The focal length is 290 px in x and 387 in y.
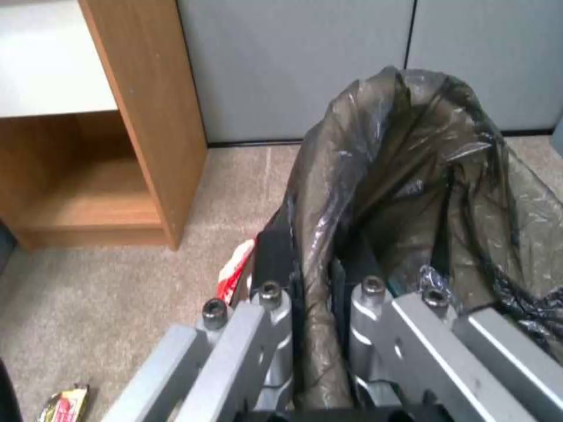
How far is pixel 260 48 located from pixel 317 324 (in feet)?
2.413

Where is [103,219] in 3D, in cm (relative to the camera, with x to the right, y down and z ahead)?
(-41.7, 0.9, 67.8)

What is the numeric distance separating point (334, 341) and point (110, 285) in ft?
2.230

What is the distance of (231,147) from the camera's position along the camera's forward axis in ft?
3.018

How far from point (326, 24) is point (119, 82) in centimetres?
48.1

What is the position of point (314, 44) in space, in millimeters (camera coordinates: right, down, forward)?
(87, -325, 733)

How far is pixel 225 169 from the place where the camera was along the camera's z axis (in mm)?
858

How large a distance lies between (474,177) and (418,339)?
4.19 inches

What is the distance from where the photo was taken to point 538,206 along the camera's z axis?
0.143 m

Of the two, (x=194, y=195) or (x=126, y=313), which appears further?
(x=194, y=195)

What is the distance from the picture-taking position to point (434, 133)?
146mm

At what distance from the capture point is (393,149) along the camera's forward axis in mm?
146

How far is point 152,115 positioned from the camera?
585mm

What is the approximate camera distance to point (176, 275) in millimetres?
651

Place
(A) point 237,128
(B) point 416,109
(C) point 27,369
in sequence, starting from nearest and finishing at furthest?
(B) point 416,109, (C) point 27,369, (A) point 237,128

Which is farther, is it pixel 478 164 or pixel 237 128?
pixel 237 128

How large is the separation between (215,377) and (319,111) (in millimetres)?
820

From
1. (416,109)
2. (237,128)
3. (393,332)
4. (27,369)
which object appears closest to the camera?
(393,332)

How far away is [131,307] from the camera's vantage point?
0.611m

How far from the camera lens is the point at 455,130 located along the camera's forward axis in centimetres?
14.4

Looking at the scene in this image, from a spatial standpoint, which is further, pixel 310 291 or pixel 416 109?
pixel 416 109

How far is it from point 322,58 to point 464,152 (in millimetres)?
667

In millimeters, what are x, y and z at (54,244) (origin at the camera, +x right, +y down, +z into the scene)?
(-564, 57, 714)
